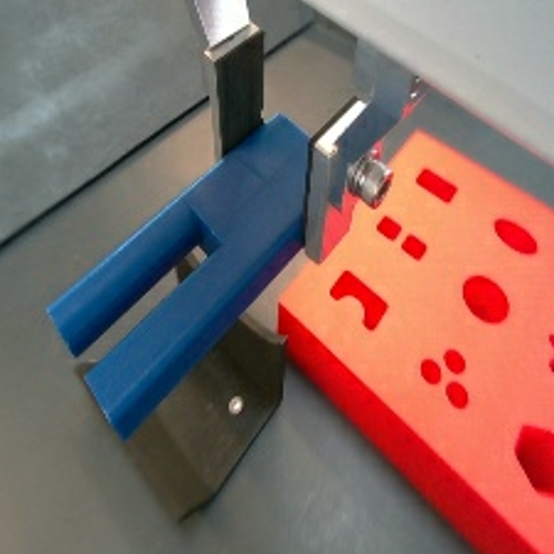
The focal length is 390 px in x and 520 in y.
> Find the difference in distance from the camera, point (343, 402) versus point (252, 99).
6.2 inches.
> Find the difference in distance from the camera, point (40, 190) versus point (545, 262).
2.4 inches.
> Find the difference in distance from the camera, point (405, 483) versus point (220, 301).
6.8 inches.
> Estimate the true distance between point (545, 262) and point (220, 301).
12.8 inches.
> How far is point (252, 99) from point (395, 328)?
7.7 inches.
